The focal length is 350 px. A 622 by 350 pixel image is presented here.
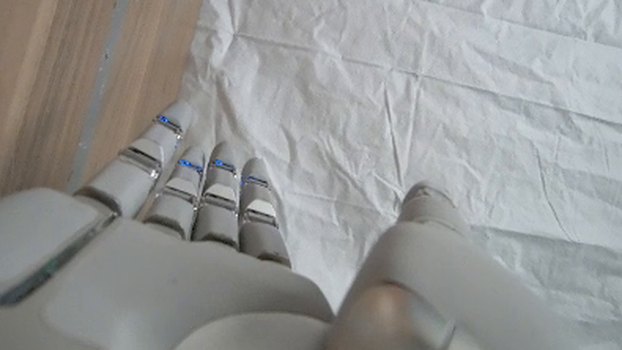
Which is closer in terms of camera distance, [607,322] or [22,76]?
[22,76]

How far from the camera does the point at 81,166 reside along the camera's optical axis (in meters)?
0.24

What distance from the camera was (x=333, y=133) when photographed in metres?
0.54

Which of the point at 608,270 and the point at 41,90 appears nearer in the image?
the point at 41,90

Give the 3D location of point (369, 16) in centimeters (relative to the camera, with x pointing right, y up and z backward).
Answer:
(8.9, 23.2, -55.4)

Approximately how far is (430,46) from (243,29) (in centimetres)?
29.8

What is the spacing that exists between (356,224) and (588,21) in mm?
507

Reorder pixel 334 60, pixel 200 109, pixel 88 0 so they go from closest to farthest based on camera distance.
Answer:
1. pixel 88 0
2. pixel 200 109
3. pixel 334 60

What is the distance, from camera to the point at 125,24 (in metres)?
0.26

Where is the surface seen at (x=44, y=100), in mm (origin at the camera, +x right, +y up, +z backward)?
(-148, 39, -177)

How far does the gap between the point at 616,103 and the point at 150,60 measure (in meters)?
0.74

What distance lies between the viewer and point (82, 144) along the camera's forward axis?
0.23m

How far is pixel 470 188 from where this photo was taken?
587 mm

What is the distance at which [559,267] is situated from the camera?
0.62 meters

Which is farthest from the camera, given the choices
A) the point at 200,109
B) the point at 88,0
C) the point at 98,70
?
the point at 200,109

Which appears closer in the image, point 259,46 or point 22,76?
point 22,76

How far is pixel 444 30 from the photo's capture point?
0.58m

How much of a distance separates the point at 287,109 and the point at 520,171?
0.39 metres

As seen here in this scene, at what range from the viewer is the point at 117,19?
0.782ft

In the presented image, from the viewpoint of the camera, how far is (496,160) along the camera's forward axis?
0.60 m

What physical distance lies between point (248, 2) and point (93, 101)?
34.9cm

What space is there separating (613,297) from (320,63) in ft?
1.97

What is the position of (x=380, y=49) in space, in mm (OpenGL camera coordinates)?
(106, 183, -557)
